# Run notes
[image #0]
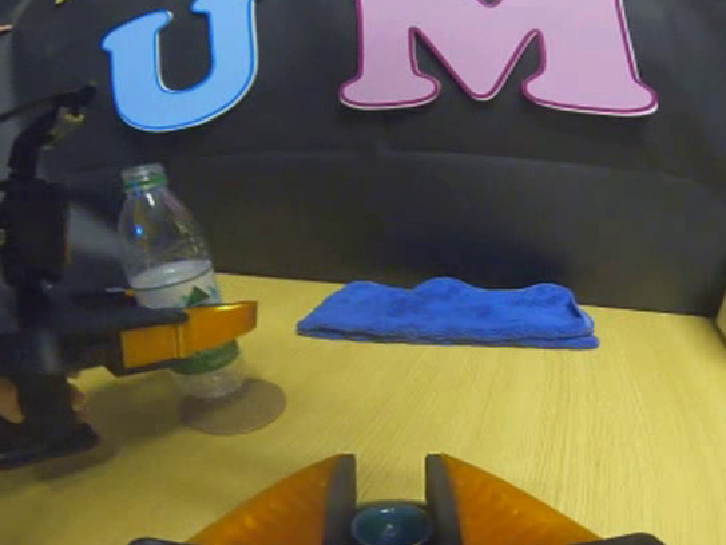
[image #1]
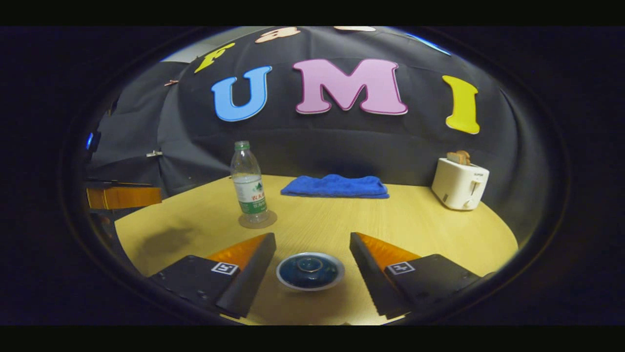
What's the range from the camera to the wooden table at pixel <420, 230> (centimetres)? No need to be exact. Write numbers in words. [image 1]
Twenty-eight centimetres
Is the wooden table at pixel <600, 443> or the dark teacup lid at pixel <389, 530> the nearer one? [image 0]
The dark teacup lid
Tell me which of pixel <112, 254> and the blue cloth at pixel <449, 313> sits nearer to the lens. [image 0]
The blue cloth at pixel <449, 313>
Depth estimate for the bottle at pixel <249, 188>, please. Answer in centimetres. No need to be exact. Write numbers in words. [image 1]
Thirty-one centimetres
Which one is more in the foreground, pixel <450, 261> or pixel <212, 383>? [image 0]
Pixel <212, 383>
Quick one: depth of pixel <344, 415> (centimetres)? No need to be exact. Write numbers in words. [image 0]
Thirty-four centimetres
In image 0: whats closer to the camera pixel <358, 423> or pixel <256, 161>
Pixel <358, 423>
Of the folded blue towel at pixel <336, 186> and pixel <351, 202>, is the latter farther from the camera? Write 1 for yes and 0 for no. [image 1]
0
